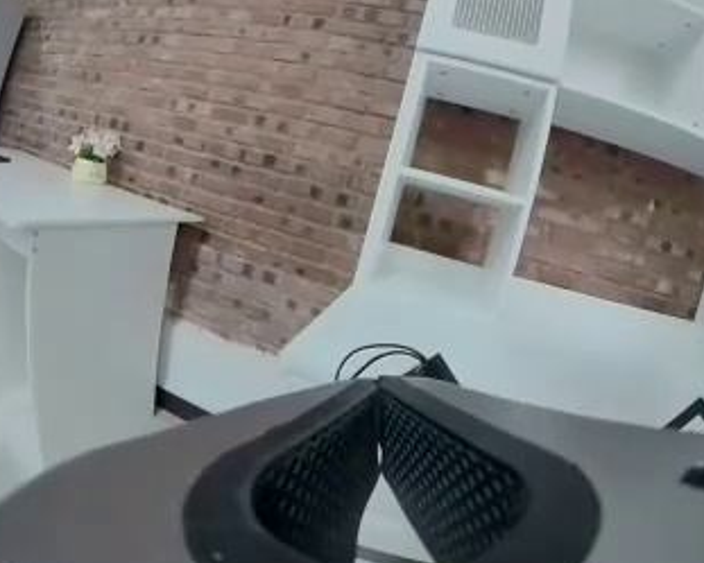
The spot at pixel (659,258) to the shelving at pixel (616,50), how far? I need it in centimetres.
Around 63.1 centimeters.

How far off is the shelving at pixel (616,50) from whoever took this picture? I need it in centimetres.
It's about 63.7 centimeters away.

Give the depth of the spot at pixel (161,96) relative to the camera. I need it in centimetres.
100.5 centimeters from the camera.

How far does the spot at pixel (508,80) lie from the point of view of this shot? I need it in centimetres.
Roughly 54.4 centimeters.

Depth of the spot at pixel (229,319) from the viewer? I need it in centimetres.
I'd estimate 111.9 centimeters.

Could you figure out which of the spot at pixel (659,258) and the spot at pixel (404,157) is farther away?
The spot at pixel (659,258), by depth.

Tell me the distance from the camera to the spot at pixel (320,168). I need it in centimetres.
Close to 95.6 centimeters.

